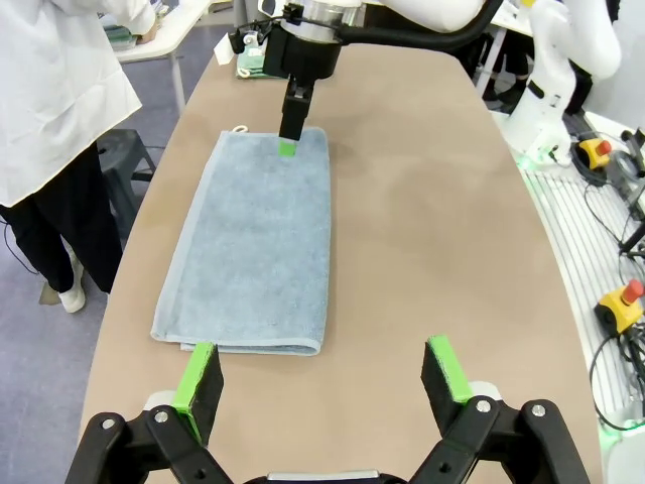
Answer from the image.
Question: Camera distance of pixel (30, 63)?
(A) 0.417 m (B) 0.097 m (C) 0.047 m (D) 0.202 m
Answer: (A)

Question: Is the gap between the camera and pixel (270, 71) smaller than 0.2 m?
(A) Yes (B) No
Answer: (B)

Question: Between pixel (450, 298) and pixel (463, 144), how much farther out is the latter?
(A) 0.178 m (B) 0.952 m (C) 0.311 m (D) 0.544 m
Answer: (A)

Question: farther from camera: pixel (379, 332) than pixel (582, 39)?
(A) Yes (B) No
Answer: (B)

Question: Quick sanity check: pixel (425, 225) more than 0.22 m out from the camera?
(A) Yes (B) No
Answer: (A)

